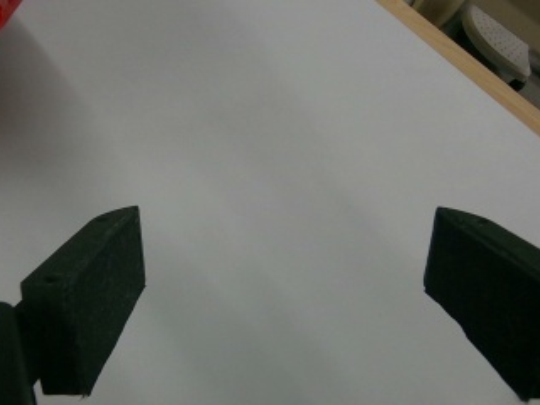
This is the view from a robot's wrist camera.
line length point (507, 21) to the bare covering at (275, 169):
130.9cm
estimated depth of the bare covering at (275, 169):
22.7cm
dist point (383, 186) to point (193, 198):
12.8cm
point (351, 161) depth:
25.1cm
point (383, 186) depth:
24.8cm
